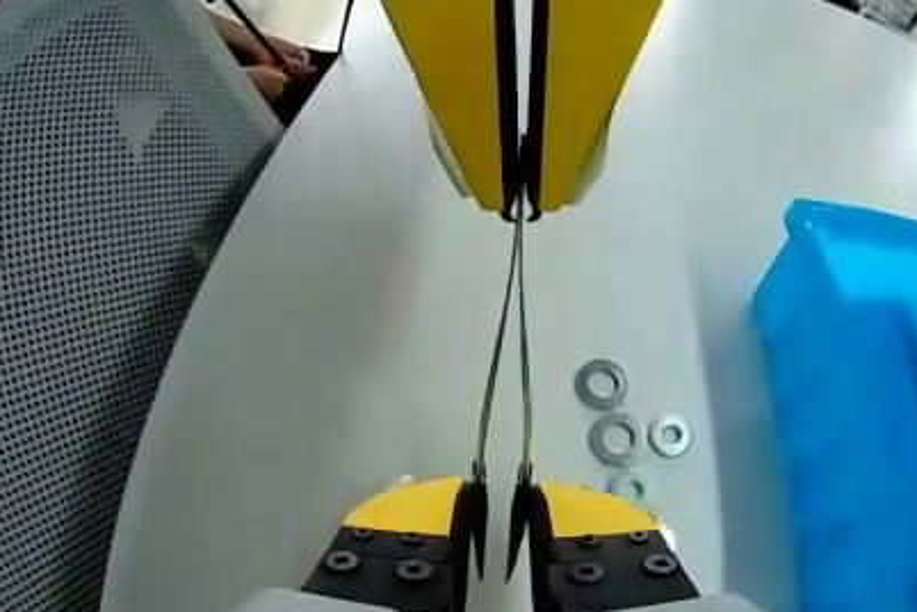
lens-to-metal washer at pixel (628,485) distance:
14.3cm.
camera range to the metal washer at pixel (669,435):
15.5cm.
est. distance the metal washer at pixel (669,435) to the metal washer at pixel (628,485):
2.4cm.
